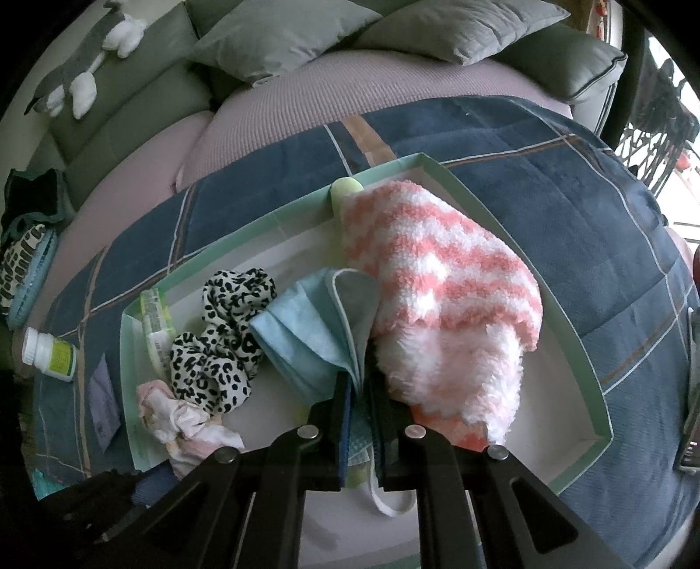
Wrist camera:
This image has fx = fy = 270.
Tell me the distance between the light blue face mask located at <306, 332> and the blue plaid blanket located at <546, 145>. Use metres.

0.292 m

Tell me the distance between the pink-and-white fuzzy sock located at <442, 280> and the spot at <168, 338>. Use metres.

0.156 m

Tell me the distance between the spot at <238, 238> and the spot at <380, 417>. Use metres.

0.165 m

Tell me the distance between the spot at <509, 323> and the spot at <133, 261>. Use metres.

0.385 m

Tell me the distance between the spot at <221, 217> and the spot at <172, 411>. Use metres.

0.199 m

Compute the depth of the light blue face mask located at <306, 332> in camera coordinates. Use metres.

0.126 m

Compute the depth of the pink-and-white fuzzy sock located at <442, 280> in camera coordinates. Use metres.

0.108 m

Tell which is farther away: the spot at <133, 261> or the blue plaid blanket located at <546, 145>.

the spot at <133, 261>

